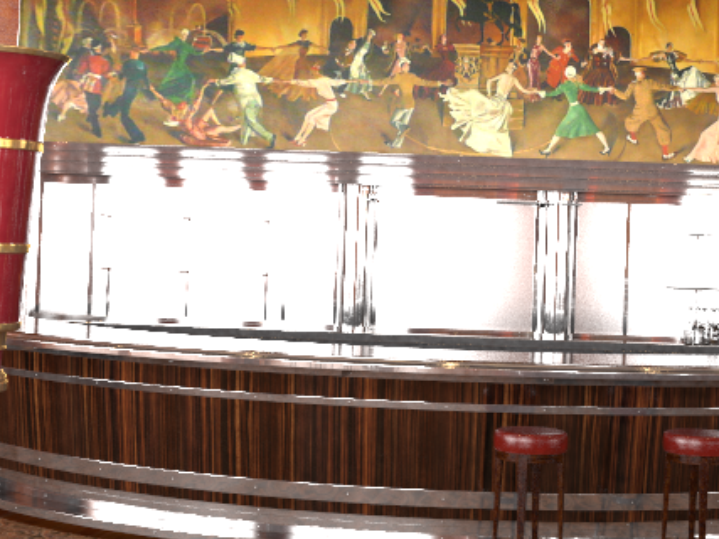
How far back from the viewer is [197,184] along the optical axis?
10749 millimetres

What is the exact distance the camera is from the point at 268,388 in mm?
7690

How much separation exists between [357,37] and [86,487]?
151 inches

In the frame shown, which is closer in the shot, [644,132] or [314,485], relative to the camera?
[314,485]

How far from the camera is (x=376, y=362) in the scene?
289 inches

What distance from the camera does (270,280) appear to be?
10739 mm

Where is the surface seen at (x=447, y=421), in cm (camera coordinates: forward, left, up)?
(753, -44, -76)

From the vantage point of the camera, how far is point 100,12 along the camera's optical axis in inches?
417

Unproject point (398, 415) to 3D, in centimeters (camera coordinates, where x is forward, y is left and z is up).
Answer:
(755, -20, -73)

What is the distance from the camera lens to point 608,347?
1013 cm

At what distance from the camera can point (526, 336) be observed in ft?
34.4

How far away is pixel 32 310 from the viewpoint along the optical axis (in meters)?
10.9

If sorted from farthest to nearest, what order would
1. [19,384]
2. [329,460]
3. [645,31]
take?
[645,31], [19,384], [329,460]

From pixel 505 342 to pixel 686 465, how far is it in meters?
2.63

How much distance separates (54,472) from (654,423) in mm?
3313

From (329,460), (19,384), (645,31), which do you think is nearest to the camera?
(329,460)

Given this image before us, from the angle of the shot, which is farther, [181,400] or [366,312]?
[366,312]

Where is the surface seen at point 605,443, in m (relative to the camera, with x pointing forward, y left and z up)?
(7.57, -1.25, -0.88)

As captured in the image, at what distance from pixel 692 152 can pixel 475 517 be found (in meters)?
3.84

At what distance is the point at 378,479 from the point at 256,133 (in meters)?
3.63

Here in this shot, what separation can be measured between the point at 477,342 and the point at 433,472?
271cm

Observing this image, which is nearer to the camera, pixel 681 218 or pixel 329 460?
pixel 329 460

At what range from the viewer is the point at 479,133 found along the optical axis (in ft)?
34.1
